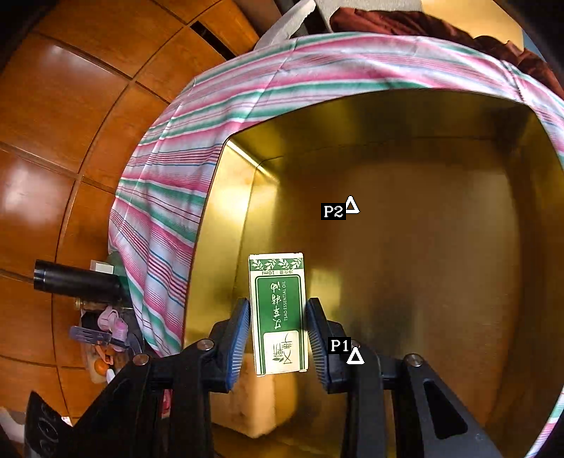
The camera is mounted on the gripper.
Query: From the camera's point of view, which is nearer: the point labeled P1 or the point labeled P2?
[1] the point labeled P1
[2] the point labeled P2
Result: 1
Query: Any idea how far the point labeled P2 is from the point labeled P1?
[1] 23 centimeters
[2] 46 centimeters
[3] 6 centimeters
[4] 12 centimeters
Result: 4
